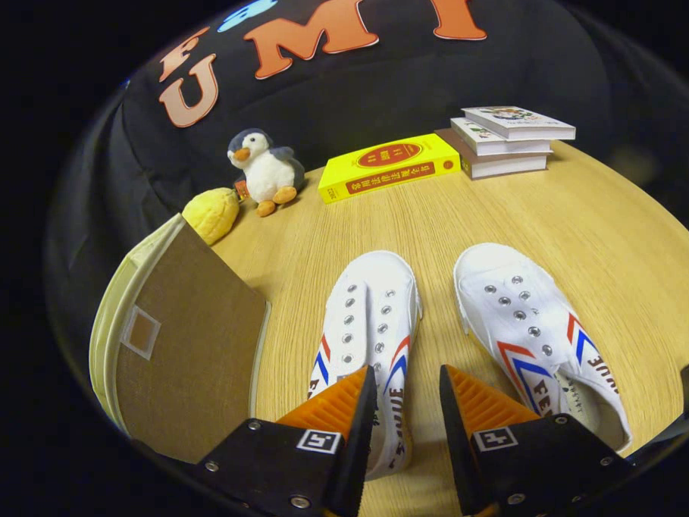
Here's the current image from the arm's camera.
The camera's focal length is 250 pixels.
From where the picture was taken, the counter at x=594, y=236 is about 18.3 centimeters away.
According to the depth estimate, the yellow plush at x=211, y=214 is 50.2 centimeters from the camera.
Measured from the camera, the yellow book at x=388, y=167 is 41.3 centimeters away.
